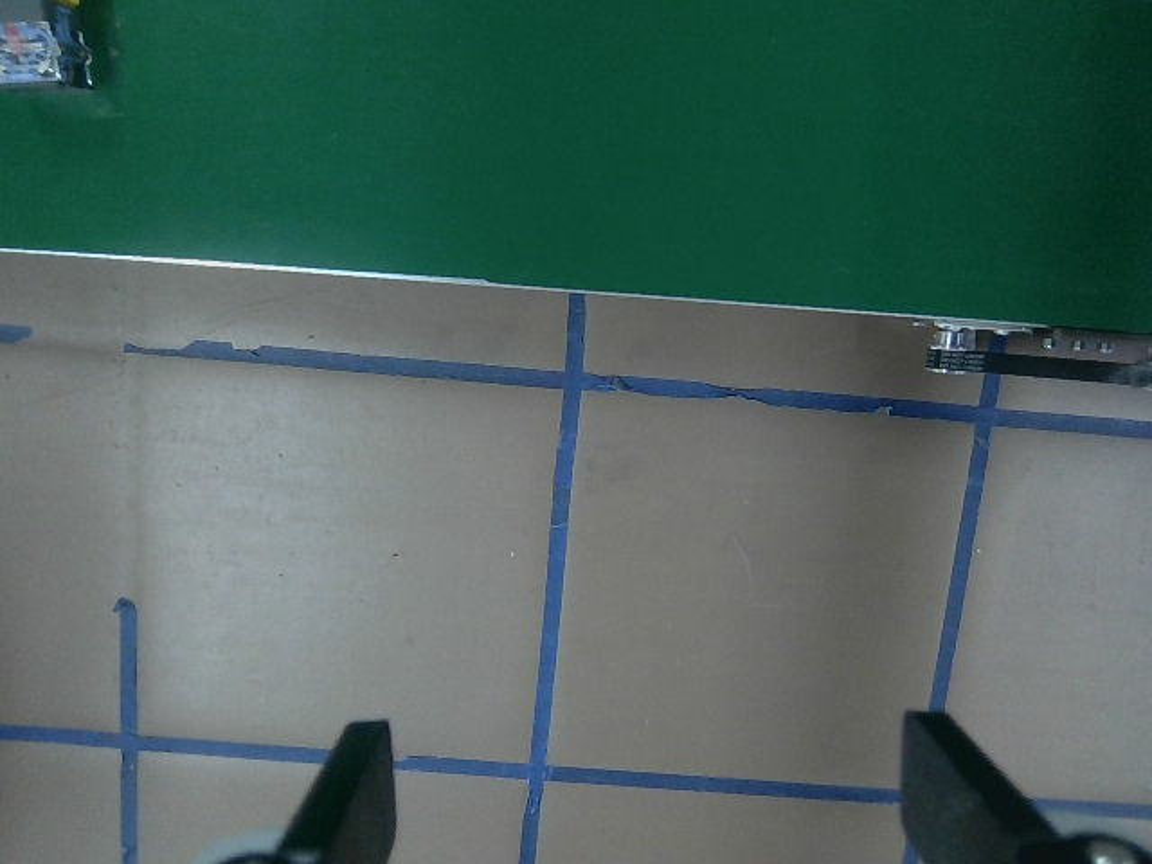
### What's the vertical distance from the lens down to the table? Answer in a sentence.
The camera is at 0.472 m.

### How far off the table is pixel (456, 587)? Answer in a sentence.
Its height is 0.000 m.

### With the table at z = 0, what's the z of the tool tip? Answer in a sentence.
The drop is 0.323 m.

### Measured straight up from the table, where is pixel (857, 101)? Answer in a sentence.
Its height is 0.069 m.

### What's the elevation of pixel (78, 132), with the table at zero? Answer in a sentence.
Its height is 0.071 m.

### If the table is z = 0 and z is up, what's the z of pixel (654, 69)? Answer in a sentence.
It's 0.069 m up.

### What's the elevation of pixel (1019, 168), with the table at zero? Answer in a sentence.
Its height is 0.070 m.

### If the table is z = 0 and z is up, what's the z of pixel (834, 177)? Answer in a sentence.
It's 0.070 m up.

